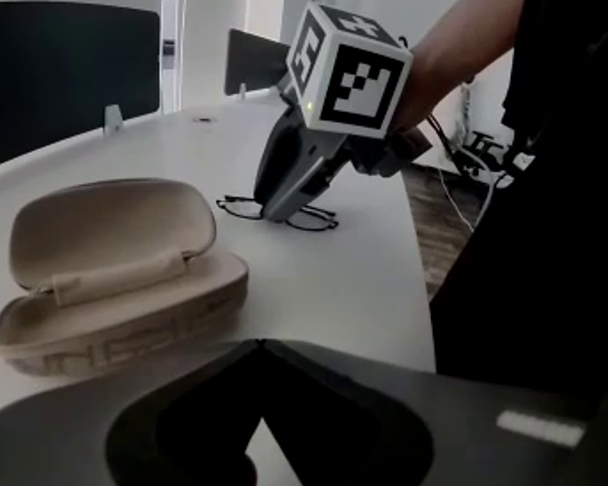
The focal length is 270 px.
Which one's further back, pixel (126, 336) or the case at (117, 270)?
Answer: The case at (117, 270).
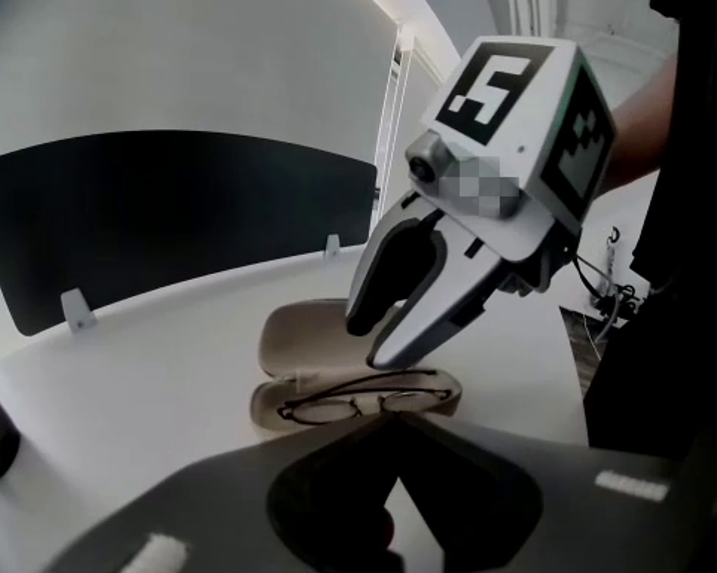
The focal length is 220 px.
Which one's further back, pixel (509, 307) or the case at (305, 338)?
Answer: Pixel (509, 307).
